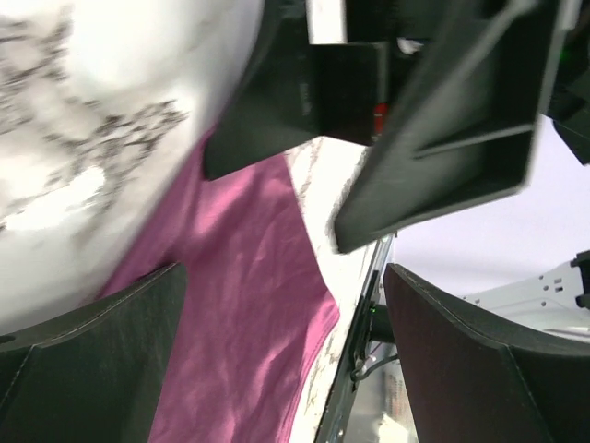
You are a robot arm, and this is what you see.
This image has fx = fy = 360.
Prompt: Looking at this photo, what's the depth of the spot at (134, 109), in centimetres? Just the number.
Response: 13

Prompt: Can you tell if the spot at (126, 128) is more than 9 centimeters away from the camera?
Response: yep

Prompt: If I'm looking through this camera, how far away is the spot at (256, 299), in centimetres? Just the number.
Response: 24

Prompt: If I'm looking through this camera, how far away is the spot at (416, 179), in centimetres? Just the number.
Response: 12

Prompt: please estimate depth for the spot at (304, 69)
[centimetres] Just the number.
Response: 19

